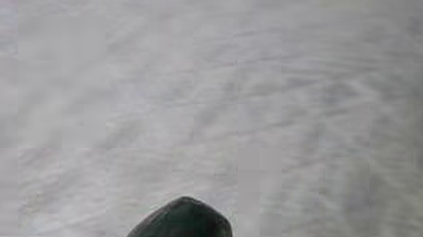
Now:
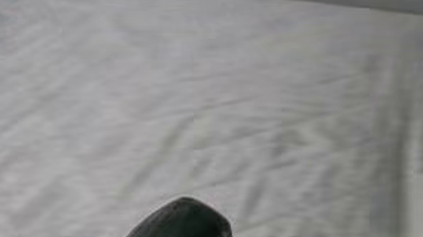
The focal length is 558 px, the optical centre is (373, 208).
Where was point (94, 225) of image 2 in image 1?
[167, 156]
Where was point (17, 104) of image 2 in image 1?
[88, 50]
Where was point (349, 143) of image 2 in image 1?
[397, 95]
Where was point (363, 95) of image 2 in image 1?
[408, 54]
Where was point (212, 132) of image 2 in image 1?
[268, 81]
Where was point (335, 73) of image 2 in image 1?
[382, 33]
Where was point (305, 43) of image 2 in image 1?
[352, 5]
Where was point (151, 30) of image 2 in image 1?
out of view
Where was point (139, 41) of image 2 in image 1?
out of view
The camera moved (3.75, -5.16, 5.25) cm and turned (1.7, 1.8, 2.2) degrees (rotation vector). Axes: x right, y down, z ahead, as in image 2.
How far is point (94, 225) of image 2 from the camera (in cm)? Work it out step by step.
Same point in image 1: (167, 156)
Lens distortion: small
Without the rotation = (167, 156) rotated by (-1.7, -1.8, -2.2) degrees = (146, 180)
Parallax in x = 146 - 94 = 52 px
Pixels from centre = 146 - 373 = -227 px
Depth = (focal length · move right - pixels from centre · move ahead) / parallax = (558 · 3.75 - (-227) · 5.25) / 52 = (2092.5 - (-1191.75)) / 52 = 3284.25 / 52 = 63.2 cm
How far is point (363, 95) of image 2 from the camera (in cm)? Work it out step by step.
Same point in image 1: (408, 54)
Lens distortion: small
Without the rotation = (408, 54) rotated by (-1.7, -1.8, -2.2) degrees = (385, 71)
Parallax in y = 71 - 95 = -24 px
Pixels from centre = 71 - 208 = -137 px
Depth = (focal length · move down - pixels from centre · move ahead) / parallax = (558 · (-5.16) - (-137) · 5.25) / (-24) = (-2879.28 - (-719.25)) / (-24) = -2160.03 / (-24) = 90.0 cm
